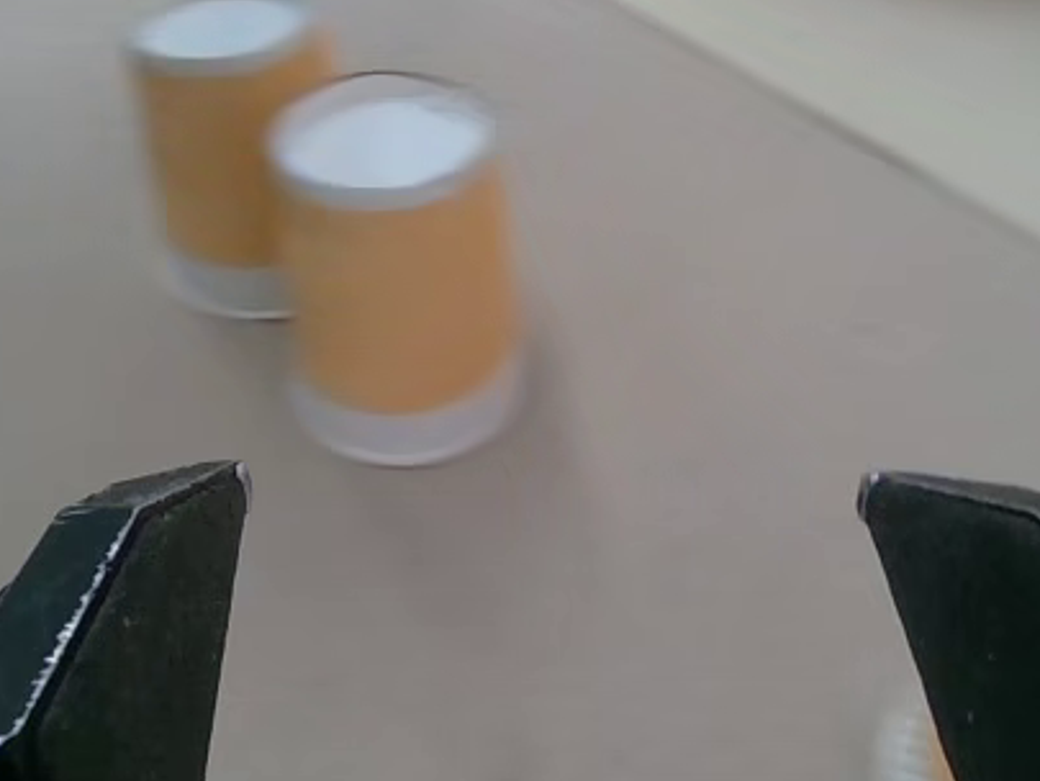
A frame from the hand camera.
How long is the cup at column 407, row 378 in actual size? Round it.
0.10 m
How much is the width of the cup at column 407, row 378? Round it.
0.06 m
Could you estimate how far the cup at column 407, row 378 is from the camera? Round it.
0.27 m
